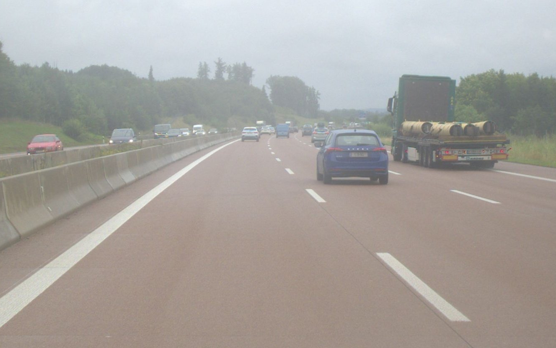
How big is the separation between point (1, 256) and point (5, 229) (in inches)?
46.7

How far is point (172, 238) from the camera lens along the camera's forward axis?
1946 centimetres

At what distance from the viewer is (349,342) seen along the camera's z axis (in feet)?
33.6

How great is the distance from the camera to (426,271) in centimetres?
1537

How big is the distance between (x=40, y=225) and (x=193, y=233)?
216 centimetres

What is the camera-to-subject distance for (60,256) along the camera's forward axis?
662 inches

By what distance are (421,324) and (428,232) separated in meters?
9.63

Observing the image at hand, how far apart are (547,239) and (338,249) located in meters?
3.47

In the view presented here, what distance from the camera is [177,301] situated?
1266 centimetres

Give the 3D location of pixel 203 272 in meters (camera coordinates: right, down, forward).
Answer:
(-0.78, 1.03, 15.05)

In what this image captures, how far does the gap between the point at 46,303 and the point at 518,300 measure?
4.21 meters

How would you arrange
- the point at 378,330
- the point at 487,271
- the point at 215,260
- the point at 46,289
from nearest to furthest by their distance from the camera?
the point at 378,330 → the point at 46,289 → the point at 487,271 → the point at 215,260

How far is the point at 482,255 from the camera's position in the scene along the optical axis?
17342 mm

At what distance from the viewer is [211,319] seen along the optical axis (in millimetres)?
11456

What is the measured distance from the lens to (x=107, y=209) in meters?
26.0

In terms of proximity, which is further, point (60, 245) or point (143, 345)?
point (60, 245)

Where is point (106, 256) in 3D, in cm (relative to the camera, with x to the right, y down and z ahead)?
(-203, 97, 1696)

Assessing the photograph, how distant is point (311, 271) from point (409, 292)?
2144mm

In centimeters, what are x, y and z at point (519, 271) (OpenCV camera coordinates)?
(259, 104, 1553)

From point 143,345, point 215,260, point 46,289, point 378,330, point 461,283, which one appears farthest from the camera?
point 215,260

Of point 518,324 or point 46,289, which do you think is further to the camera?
point 46,289

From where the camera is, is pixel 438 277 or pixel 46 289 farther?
pixel 438 277

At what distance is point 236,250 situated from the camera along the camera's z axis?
58.7 ft
